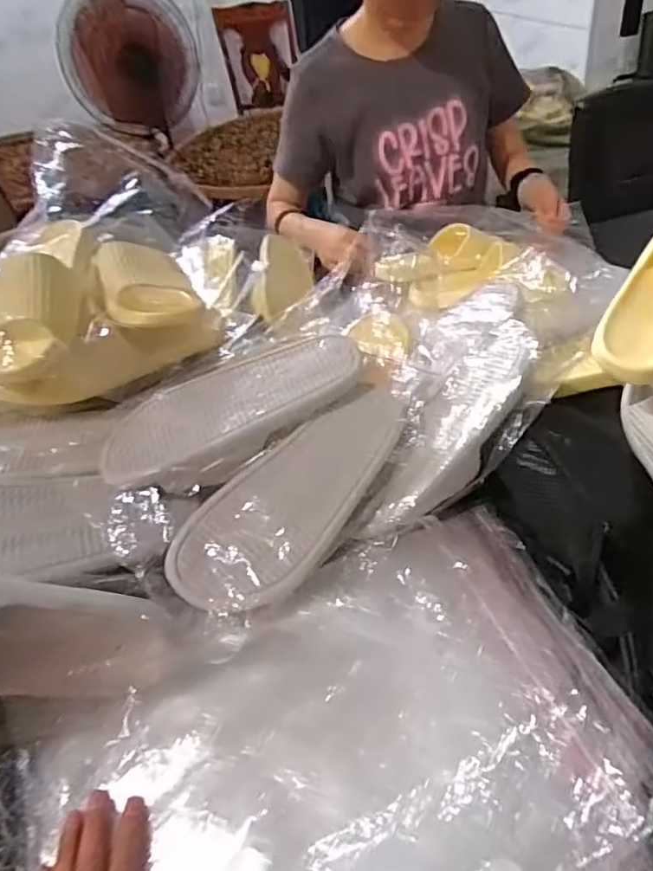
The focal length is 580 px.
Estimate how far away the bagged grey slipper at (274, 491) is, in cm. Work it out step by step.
Edge pixels: (185, 602), (406, 405)
Physical size parallel to the image plane ~ 28.1 cm
Size in pixels = sqrt((406 - 185)**2 + (602 - 405)**2) = 296 px
Distance = focal length * physical size / size in pixels = 580 * 28.1 / 296 = 55.1 cm
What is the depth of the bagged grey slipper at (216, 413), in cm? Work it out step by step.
Edge pixels: (100, 474), (363, 361)
Physical size parallel to the image plane ~ 27.7 cm
Size in pixels = sqrt((363 - 100)**2 + (474 - 361)**2) = 286 px
Distance = focal length * physical size / size in pixels = 580 * 27.7 / 286 = 56.2 cm
